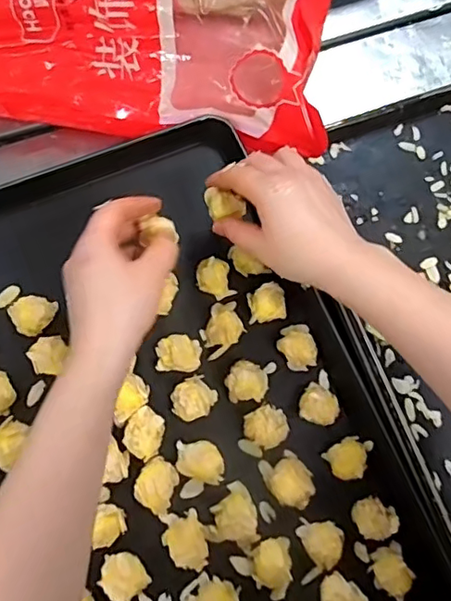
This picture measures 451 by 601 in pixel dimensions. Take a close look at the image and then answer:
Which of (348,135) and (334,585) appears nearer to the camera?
(334,585)

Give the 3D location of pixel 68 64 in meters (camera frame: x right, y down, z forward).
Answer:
(-0.155, -0.234, 0.531)

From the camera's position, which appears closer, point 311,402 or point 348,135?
point 311,402

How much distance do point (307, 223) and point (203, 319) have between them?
0.519 ft

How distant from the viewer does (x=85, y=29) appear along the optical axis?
1.719 feet

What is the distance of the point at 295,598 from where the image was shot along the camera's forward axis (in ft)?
1.55

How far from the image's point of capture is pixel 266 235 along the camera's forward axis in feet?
1.37

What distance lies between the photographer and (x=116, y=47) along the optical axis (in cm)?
52.4

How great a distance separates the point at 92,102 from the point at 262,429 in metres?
0.35

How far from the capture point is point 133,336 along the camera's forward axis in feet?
1.25

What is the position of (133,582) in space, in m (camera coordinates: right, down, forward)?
(-0.069, 0.208, 0.458)

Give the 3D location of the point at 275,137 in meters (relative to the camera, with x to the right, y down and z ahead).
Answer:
(0.047, -0.154, 0.515)

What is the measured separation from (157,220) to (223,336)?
118 millimetres

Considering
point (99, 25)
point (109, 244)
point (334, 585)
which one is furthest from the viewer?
point (99, 25)

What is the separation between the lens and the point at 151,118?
55.4 centimetres

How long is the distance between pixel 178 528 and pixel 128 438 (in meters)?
0.08

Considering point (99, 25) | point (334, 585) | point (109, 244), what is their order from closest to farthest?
point (109, 244) < point (334, 585) < point (99, 25)

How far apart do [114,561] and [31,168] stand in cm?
36.7

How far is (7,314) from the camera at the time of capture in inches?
19.84

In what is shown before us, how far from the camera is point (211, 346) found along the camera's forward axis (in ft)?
1.67

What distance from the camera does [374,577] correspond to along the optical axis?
18.88 inches

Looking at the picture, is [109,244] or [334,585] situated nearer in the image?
[109,244]

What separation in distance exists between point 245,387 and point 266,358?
0.131 ft
